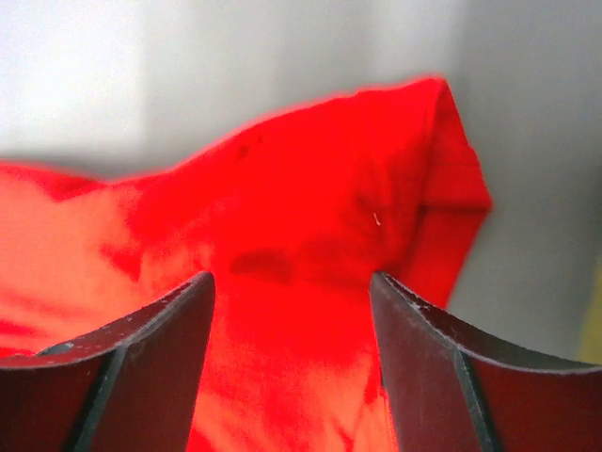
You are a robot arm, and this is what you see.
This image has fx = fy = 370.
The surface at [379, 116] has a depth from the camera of 13.0 cm.
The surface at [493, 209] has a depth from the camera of 15.0 cm.
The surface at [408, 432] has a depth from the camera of 9.8 cm.
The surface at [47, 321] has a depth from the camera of 17.7 cm.
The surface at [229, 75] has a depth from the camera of 15.5 cm.
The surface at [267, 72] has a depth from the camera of 15.2 cm.
